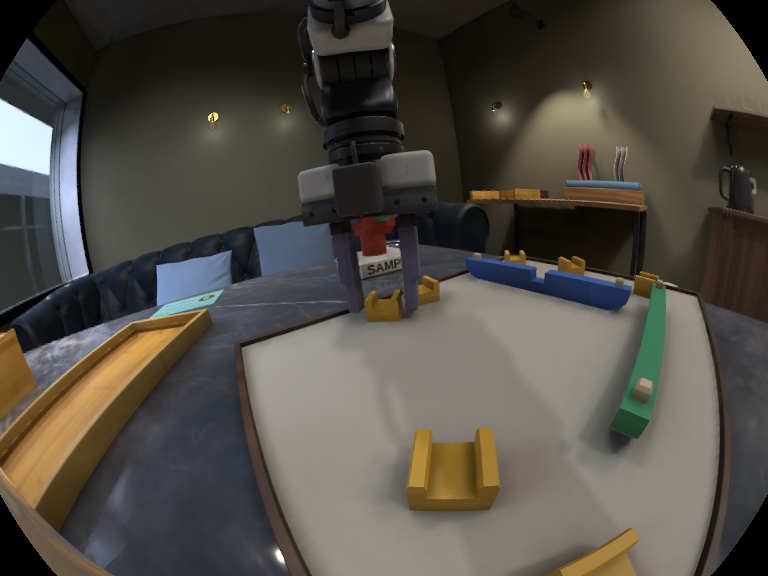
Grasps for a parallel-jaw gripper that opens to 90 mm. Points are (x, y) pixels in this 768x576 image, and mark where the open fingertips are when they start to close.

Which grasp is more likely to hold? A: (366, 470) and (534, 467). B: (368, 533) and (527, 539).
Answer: A

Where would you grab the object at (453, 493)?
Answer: [[383, 475], [518, 473]]

